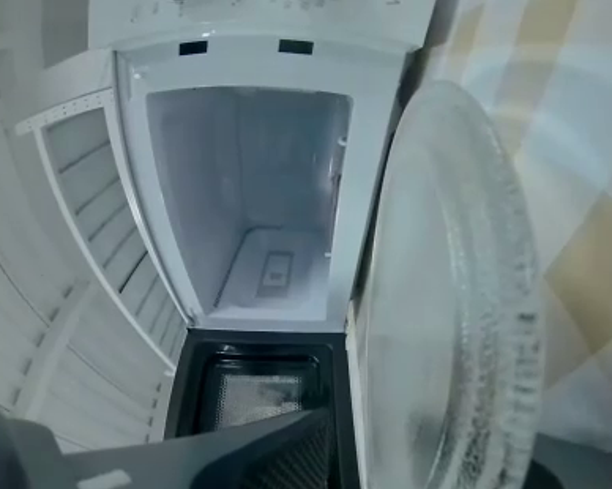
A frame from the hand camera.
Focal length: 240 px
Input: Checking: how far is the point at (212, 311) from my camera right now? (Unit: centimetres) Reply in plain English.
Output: I'd say 35.0 centimeters.
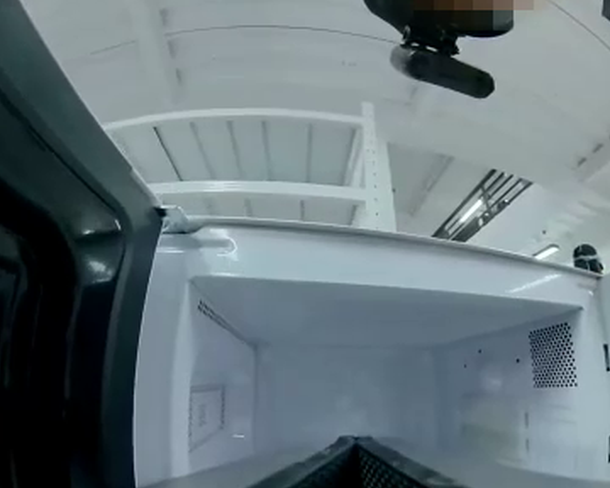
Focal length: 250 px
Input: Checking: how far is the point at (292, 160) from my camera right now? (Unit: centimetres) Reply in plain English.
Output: I'd say 133.5 centimeters.
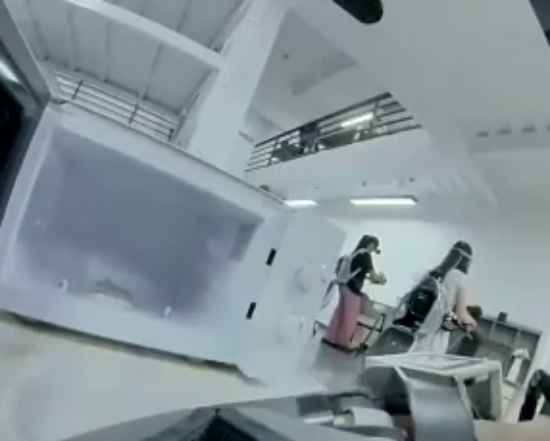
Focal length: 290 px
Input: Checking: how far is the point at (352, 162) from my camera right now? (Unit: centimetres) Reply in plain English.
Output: I'd say 454.8 centimeters.
